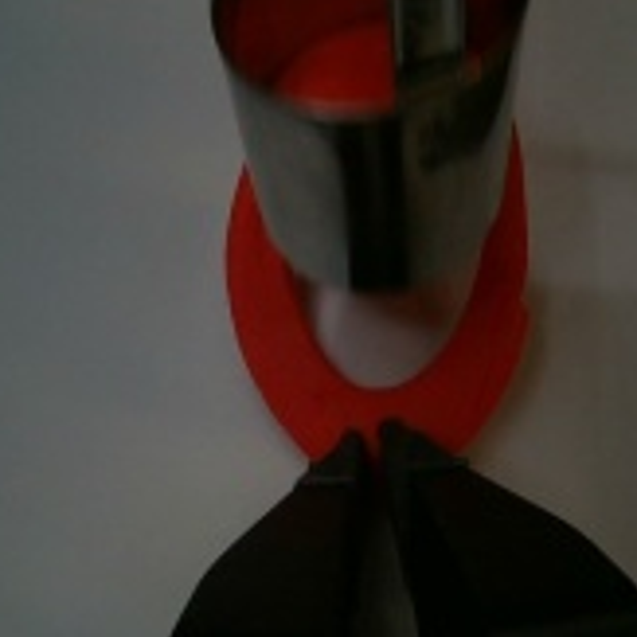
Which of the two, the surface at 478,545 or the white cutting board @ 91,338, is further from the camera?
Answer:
It's the white cutting board @ 91,338.
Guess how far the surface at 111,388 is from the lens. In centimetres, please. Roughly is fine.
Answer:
Somewhere near 16 centimetres.
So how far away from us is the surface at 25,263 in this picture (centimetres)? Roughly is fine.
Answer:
17 centimetres.
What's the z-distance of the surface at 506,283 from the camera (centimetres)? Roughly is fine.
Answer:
That's 14 centimetres.
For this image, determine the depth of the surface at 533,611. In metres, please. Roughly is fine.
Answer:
The camera is 0.07 metres from the surface at 533,611.
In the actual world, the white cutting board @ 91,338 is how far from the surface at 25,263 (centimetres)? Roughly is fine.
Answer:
My estimate is 3 centimetres.
